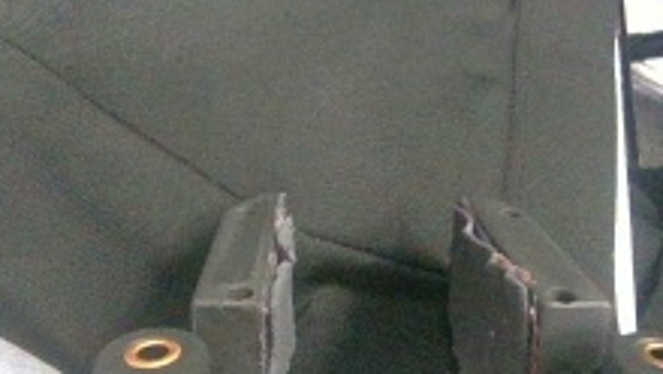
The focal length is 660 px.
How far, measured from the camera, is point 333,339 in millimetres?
115

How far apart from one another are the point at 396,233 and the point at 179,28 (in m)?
0.065

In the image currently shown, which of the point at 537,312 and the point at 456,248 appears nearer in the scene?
the point at 537,312

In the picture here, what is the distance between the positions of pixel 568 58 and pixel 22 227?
15.5 cm

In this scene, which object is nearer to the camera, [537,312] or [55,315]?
[537,312]

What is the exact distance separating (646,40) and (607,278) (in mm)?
1061

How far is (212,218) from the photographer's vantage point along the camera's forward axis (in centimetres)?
11.7

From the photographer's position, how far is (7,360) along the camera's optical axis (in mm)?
96

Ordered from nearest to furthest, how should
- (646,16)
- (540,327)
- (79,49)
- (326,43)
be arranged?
(540,327)
(79,49)
(326,43)
(646,16)

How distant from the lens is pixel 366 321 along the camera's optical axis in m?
0.121

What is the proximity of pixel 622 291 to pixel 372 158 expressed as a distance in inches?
3.12

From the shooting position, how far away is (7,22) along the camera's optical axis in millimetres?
121

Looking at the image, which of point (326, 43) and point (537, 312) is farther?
point (326, 43)

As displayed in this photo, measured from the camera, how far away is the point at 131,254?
4.16 inches

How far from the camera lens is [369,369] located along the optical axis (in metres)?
0.113

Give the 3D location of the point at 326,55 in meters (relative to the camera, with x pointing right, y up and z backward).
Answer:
(-0.001, 0.032, -0.163)

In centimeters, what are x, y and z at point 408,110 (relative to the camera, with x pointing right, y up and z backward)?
(1.9, 1.9, -16.3)

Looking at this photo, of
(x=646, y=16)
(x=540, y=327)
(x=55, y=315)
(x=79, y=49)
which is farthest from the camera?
(x=646, y=16)

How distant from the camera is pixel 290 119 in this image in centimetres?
14.4

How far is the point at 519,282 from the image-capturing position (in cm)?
7.9

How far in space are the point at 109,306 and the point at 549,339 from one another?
6.4 cm

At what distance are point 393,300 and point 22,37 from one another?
0.280ft

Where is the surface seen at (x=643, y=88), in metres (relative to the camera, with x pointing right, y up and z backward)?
(0.549, 0.171, -1.181)
